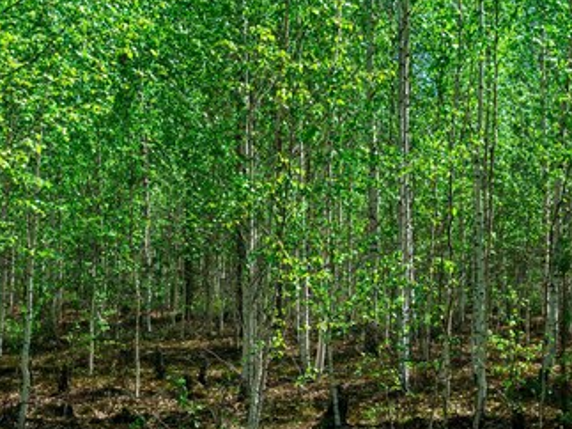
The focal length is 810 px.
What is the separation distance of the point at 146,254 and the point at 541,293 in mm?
21970

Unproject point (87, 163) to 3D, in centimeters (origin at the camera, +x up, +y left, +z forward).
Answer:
(172, 681, 2873)

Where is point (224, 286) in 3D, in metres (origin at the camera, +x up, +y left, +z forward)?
(-3.63, 3.10, 41.21)

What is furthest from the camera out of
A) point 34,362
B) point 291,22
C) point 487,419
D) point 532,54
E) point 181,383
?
point 532,54

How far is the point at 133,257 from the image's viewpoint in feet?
105

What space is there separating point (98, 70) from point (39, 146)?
3237 mm

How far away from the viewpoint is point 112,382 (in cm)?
2673

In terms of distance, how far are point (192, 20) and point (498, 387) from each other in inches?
607

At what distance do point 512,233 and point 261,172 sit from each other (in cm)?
2251

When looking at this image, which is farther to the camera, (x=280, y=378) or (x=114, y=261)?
(x=114, y=261)

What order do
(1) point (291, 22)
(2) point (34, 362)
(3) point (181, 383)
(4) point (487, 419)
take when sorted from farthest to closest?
(2) point (34, 362) → (1) point (291, 22) → (4) point (487, 419) → (3) point (181, 383)

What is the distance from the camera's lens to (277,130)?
1381 cm

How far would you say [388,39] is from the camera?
26.2 meters

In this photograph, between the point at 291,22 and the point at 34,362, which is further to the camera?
the point at 34,362

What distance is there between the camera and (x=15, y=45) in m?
15.3

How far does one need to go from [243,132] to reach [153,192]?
16421 mm

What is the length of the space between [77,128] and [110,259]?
20664 millimetres

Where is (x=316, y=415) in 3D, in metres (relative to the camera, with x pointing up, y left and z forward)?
(-5.39, -0.81, 21.58)

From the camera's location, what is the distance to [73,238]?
101 ft

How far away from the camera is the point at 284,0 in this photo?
25.5 m

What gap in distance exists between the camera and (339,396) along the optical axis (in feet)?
70.4

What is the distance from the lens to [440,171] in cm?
1881

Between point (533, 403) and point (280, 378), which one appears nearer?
point (533, 403)
